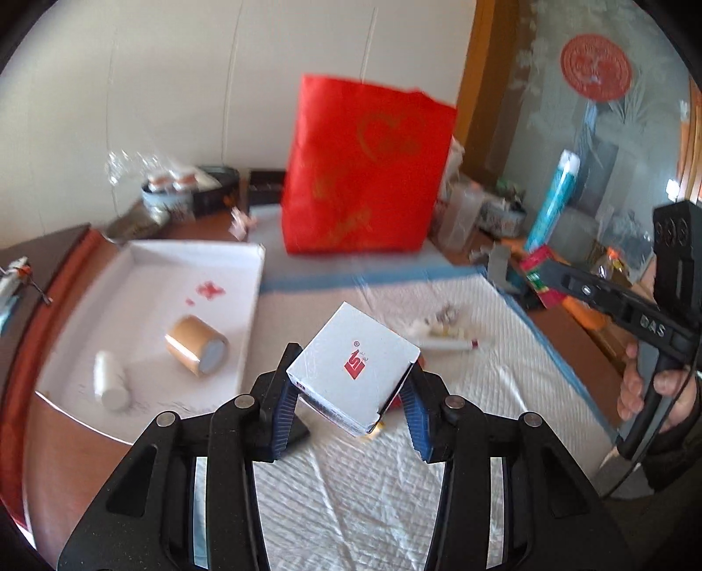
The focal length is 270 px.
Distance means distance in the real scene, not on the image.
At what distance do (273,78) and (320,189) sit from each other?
0.511m

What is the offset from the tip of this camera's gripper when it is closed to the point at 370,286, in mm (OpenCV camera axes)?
(36, -36, 296)

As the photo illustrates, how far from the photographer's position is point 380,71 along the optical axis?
25.44 inches

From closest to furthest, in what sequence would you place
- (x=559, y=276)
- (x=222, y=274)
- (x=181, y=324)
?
(x=559, y=276), (x=181, y=324), (x=222, y=274)

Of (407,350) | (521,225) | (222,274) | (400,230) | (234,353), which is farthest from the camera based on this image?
(521,225)

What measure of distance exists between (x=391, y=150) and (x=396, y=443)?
0.388 meters

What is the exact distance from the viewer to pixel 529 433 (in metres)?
0.056

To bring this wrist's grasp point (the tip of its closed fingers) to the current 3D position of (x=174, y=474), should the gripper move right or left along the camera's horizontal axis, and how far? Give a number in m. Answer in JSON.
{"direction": "left", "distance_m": 0.045}

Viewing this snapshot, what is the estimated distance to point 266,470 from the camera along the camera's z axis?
0.190 m

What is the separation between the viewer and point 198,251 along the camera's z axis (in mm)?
380

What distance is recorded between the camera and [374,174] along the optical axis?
0.390 m

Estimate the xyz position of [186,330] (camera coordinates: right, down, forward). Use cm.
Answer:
(-16.1, 4.3, 23.4)

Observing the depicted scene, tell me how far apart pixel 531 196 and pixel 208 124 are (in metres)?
1.103

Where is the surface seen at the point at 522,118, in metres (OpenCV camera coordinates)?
(0.628, -0.605, 0.679)

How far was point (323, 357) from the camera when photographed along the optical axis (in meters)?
0.085

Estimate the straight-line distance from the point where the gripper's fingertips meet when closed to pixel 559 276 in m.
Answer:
0.153

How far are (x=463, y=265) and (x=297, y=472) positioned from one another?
498 mm

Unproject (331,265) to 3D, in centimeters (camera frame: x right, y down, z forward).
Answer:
(-2.7, -3.8, 45.7)

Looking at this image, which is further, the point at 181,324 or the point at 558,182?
the point at 558,182

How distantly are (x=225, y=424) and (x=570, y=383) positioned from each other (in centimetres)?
48.2

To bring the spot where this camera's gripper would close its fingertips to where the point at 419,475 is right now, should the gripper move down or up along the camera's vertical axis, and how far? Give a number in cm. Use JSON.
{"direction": "down", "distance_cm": 14.4}

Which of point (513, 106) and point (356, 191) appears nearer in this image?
point (356, 191)

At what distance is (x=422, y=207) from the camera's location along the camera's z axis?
45.4 centimetres

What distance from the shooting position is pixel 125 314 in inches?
11.01

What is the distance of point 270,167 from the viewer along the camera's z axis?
751mm

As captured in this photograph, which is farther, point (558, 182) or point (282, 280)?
point (558, 182)
